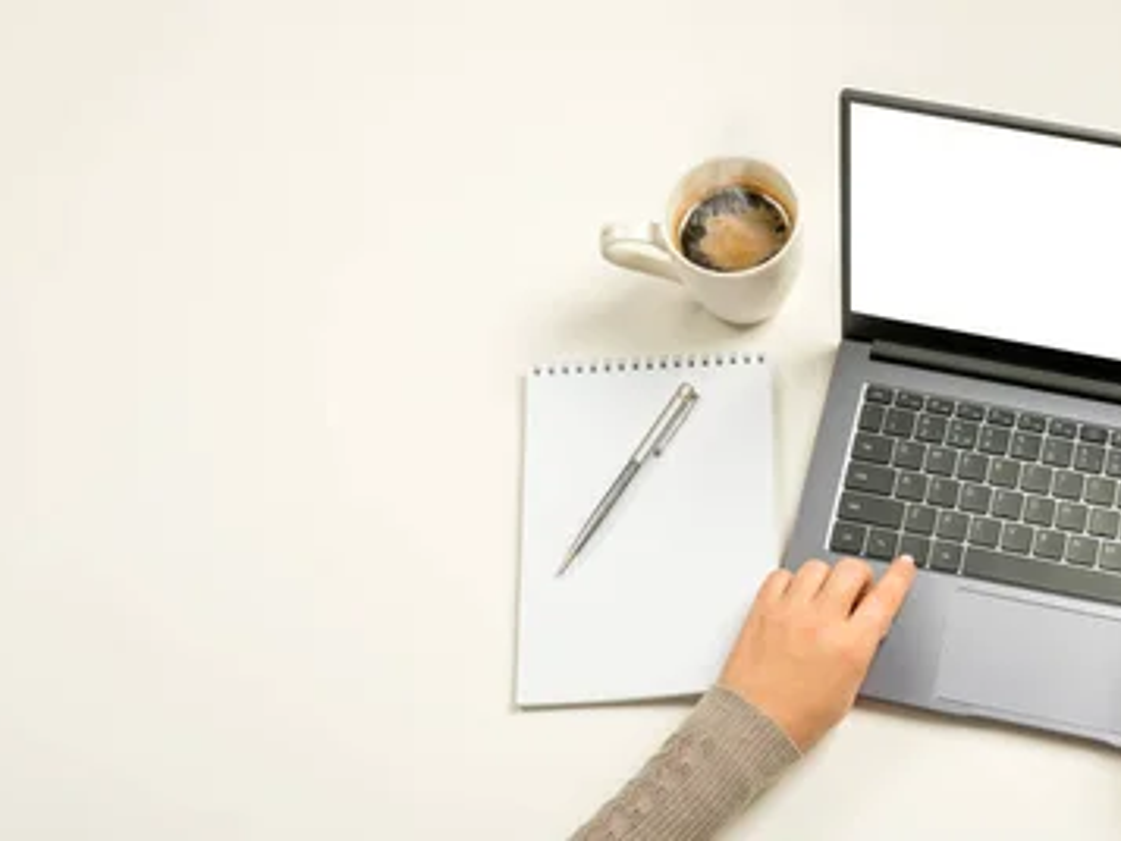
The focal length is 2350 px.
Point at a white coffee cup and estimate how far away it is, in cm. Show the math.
Pixel: (698, 277)
Opposite edges: (604, 236), (796, 249)
Apparent size = √((796 - 604)² + (249 - 236)²) = 192 px
Real size ≈ 11.1 cm
Distance from the camera = focal length · real size / apparent size = 2350 · 11.1 / 192 = 135.9 cm
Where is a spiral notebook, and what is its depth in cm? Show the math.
Pixel: (648, 535)
Opposite edges: (598, 701), (682, 356)
Apparent size = √((682 - 598)² + (701 - 356)²) = 355 px
Real size ≈ 20.6 cm
Distance from the camera = focal length · real size / apparent size = 2350 · 20.6 / 355 = 136.4 cm
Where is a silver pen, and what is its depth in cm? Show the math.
Pixel: (635, 462)
Opposite edges: (557, 572), (692, 387)
Apparent size = √((692 - 557)² + (572 - 387)²) = 229 px
Real size ≈ 13.5 cm
Distance from the camera = focal length · real size / apparent size = 2350 · 13.5 / 229 = 138.5 cm
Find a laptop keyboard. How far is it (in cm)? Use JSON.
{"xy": [1072, 506], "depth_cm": 133.4}
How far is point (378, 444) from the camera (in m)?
1.424
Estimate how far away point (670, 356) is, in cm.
141.7
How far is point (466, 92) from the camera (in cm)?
151.5
